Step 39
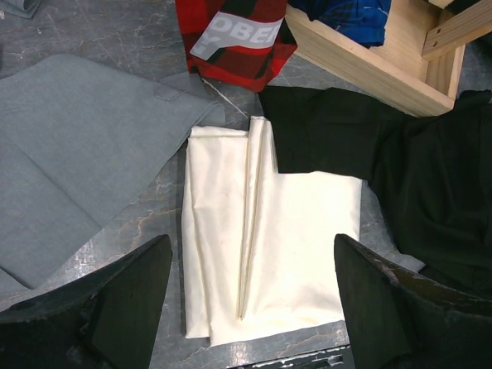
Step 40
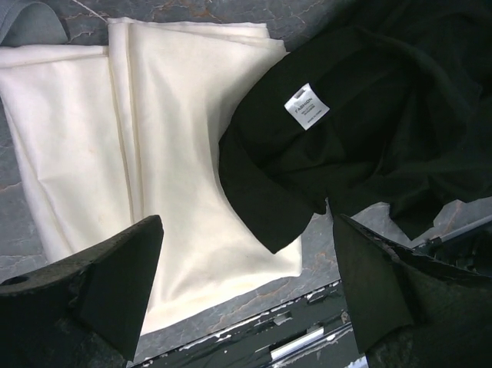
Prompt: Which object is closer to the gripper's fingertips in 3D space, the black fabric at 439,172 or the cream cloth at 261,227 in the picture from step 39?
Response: The cream cloth.

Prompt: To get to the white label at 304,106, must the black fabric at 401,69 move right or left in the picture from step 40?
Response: Left.

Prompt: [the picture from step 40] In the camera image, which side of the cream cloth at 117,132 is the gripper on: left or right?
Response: Right.

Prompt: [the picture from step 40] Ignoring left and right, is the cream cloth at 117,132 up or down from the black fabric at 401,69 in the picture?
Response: Down.

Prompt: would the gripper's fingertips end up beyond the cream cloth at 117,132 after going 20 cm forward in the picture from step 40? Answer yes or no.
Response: Yes.

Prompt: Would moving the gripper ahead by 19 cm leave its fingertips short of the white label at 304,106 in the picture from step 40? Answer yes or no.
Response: No.

